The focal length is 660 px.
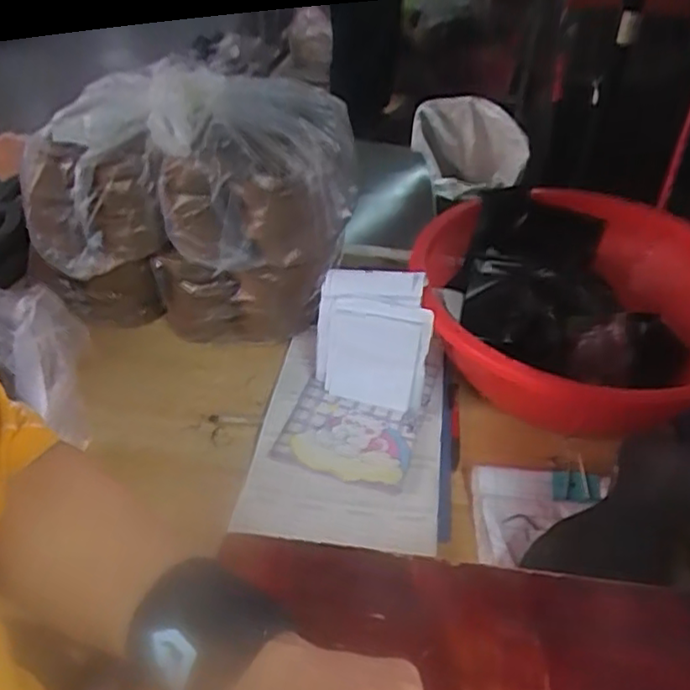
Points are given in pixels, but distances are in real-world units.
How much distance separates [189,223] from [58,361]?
208 millimetres

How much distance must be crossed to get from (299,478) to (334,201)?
0.332 metres

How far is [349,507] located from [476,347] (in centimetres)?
20.8

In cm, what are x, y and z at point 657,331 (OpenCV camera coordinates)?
(37.8, -1.7, 80.3)

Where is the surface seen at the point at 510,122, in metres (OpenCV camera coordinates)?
(0.464, -0.622, 1.860)

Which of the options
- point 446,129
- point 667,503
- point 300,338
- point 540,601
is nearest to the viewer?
point 540,601

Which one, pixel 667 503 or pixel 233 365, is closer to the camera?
pixel 667 503

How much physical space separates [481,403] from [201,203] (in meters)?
0.401

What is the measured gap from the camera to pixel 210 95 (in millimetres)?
746

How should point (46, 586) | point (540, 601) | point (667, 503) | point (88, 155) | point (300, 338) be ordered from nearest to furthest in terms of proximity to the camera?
point (46, 586)
point (540, 601)
point (667, 503)
point (88, 155)
point (300, 338)

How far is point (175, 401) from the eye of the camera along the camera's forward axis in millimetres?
799

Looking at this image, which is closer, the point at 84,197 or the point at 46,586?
the point at 46,586

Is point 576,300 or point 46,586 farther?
point 576,300

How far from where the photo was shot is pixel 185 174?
2.486 feet

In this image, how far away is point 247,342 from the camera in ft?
2.823

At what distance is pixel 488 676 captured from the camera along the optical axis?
34.6 cm

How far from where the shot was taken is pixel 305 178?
0.778 meters

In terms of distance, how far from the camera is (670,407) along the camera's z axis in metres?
0.641

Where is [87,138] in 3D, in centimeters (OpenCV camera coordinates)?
(-29.2, -23.4, 75.5)

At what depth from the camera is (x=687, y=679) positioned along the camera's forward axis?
354 millimetres

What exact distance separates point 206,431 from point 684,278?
0.676 m

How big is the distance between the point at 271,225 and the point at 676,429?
487mm

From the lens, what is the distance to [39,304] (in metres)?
0.696
